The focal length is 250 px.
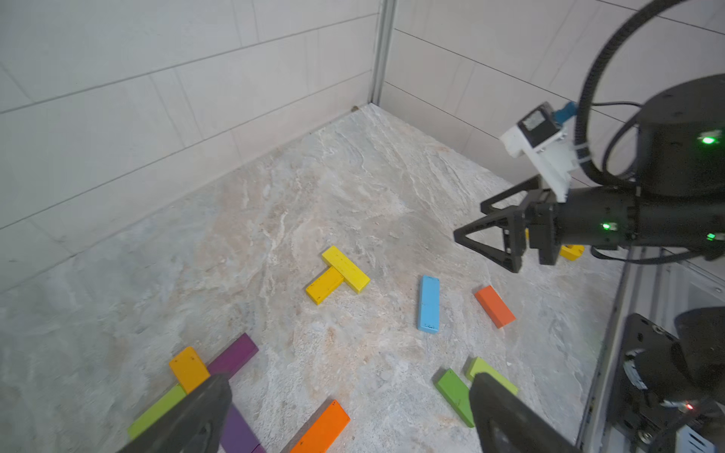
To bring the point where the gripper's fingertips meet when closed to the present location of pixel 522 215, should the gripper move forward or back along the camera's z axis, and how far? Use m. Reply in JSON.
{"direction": "forward", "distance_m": 0.155}

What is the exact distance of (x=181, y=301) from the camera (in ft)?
1.234

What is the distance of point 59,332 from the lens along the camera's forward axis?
0.339 meters

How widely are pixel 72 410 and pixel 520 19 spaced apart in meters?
0.891

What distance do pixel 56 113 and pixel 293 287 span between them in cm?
37.3

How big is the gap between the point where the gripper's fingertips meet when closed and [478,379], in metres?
0.045

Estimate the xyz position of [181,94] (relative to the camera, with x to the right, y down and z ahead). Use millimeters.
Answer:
(-280, -220, 416)

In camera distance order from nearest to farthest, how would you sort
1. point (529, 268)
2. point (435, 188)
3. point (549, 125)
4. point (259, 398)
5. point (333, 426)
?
point (549, 125) → point (333, 426) → point (259, 398) → point (529, 268) → point (435, 188)

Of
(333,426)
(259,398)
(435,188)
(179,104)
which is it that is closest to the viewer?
(333,426)

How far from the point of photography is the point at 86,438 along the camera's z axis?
282 mm

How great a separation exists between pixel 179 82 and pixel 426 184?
1.586ft

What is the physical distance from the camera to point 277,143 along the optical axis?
2.000ft

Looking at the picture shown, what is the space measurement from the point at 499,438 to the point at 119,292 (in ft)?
1.616

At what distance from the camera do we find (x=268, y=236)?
0.453 m

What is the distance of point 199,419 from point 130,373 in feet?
1.176

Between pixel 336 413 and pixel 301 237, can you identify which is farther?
pixel 301 237

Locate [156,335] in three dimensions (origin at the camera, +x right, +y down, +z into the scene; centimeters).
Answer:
(-26.9, 12.4, 34.8)

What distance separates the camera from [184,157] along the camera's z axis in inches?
18.65

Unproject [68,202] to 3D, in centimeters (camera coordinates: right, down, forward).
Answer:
(-43.3, -5.2, 38.6)

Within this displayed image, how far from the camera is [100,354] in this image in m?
0.329

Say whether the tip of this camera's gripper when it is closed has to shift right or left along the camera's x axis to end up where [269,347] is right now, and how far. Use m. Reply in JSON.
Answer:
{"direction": "left", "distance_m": 0.116}

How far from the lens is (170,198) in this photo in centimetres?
49.3

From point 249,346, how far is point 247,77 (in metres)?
0.446

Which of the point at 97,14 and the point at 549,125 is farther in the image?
the point at 97,14

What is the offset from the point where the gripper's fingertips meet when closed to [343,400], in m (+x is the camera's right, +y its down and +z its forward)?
(-0.011, 0.143, 0.228)

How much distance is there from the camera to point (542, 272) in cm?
46.1

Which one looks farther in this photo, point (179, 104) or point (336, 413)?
point (179, 104)
